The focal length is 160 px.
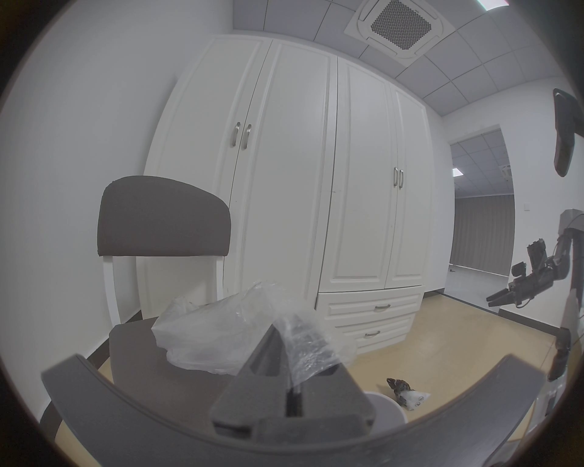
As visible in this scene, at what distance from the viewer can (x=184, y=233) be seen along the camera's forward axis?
0.38 meters

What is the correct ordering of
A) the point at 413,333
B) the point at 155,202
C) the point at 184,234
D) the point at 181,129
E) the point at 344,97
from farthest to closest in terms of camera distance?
1. the point at 413,333
2. the point at 344,97
3. the point at 181,129
4. the point at 184,234
5. the point at 155,202

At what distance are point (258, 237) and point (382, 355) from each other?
40.46 inches

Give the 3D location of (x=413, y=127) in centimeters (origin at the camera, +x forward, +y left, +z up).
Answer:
(74.2, -79.9, 70.1)

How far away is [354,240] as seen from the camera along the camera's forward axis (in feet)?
2.25

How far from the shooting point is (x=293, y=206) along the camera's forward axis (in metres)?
0.61

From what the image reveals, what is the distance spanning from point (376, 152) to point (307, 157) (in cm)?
38.1

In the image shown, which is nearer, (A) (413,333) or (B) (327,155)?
(B) (327,155)

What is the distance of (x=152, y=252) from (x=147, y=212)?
0.10m

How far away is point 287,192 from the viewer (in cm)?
60.5

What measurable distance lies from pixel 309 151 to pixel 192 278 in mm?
699

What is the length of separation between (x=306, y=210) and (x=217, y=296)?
45.9 centimetres

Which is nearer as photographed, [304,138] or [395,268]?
[304,138]

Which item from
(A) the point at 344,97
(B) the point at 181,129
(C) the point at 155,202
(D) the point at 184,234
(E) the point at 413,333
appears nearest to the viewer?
(C) the point at 155,202

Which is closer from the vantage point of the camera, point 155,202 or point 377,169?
point 155,202

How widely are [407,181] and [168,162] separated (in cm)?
116.7

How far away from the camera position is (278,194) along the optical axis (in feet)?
1.96

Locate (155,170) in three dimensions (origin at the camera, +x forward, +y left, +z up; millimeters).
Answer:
(481, 547, 259)

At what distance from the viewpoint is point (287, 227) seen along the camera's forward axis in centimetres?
61.4

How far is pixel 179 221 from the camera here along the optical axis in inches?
14.59

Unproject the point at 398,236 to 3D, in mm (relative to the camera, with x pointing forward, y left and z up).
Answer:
(750, -576, -12)

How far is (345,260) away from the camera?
683 millimetres

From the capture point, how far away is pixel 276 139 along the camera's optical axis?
57.8 cm
